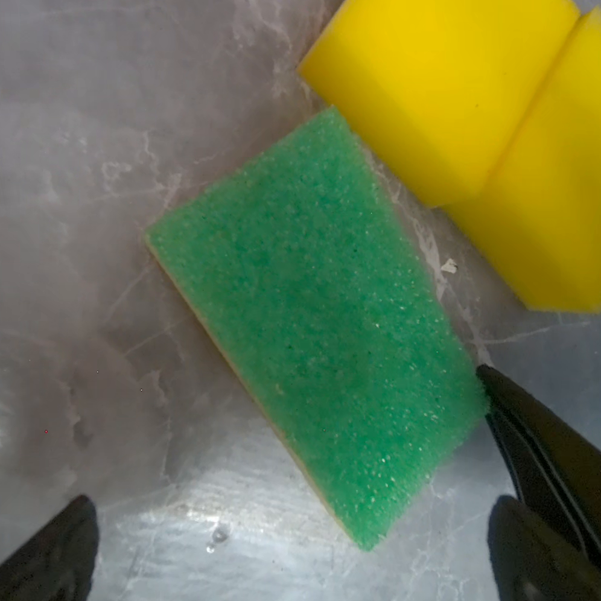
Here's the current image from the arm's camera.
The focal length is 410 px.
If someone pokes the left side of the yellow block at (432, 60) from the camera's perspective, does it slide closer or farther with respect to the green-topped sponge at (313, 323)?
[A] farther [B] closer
A
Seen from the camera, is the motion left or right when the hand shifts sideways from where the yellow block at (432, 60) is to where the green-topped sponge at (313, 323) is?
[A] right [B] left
B
